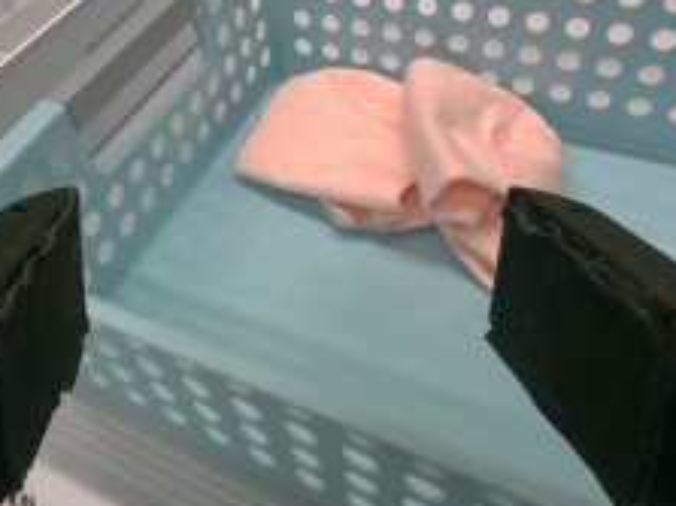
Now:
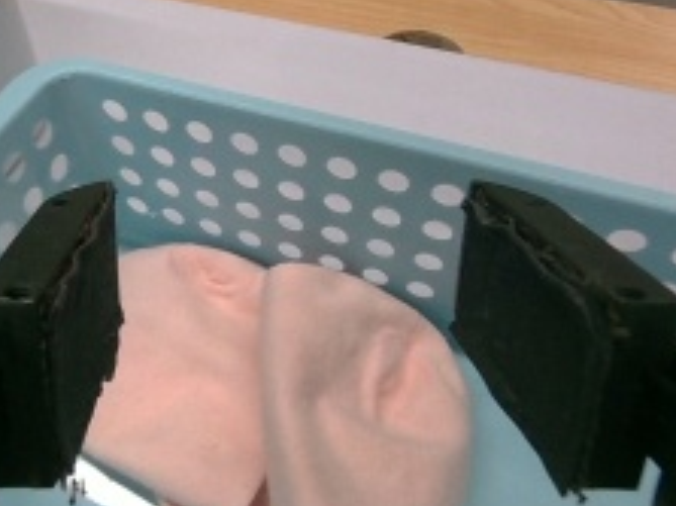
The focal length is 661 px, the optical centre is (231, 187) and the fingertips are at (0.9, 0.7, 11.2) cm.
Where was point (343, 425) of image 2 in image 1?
[469, 141]
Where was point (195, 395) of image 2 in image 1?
[355, 148]
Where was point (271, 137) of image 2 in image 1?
out of view
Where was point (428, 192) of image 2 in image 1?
out of view
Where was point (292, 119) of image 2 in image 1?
out of view
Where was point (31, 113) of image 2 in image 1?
out of view
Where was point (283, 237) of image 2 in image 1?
[417, 53]
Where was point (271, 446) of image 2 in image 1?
[417, 148]
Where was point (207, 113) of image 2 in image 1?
out of view
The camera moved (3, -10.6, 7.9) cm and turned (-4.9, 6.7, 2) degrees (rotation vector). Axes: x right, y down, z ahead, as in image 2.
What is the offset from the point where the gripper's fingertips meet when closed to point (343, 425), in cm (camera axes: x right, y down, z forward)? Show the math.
Match in image 1: (469, 141)
Lens distortion: small
Corrected for the turn = (469, 141) rotated by (4.9, -6.7, -2) degrees = (384, 79)
Shift in y = 79 − 425 = -346 px
Pixels from centre = 79 − 187 = -108 px
Depth = (focal length × move down − pixels from centre × move ahead) / shift = (661 × (-10.6) − (-108) × 7.9) / (-346) = (-7006.6 − (-853.2)) / (-346) = -6153.4 / (-346) = 17.8 cm
Right of the camera = (x − centre x) × depth / focal length = (343 − 231) × 17.8 / 661 = 3.0 cm
Down from the camera = (y − centre y) × depth / focal length = (425 − 187) × 17.8 / 661 = 6.4 cm
From the fingertips = (right, down, depth) − fingertips = (3.0, 6.4, 17.8) − (0.9, 0.7, 11.2) = (2.1, 5.7, 6.6) cm
If I closed now, would that point be between the fingertips? no
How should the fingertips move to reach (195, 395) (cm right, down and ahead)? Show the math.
Match in image 1: (355, 148)
Lens distortion: small
Corrected for the turn = (355, 148) rotated by (4.9, -6.7, -2) degrees = (275, 89)
Shift in y = 89 − 395 = -306 px
Pixels from centre = 89 − 187 = -98 px
Depth = (focal length × move down − pixels from centre × move ahead) / shift = (661 × (-10.6) − (-98) × 7.9) / (-306) = (-7006.6 − (-774.2)) / (-306) = -6232.4 / (-306) = 20.4 cm
Right of the camera = (x − centre x) × depth / focal length = (195 − 231) × 20.4 / 661 = -1.1 cm
Down from the camera = (y − centre y) × depth / focal length = (395 − 187) × 20.4 / 661 = 6.4 cm
From the fingertips = (right, down, depth) − fingertips = (-1.1, 6.4, 20.4) − (0.9, 0.7, 11.2) = (-2.0, 5.7, 9.2) cm
If I closed now, would that point be between the fingertips? no
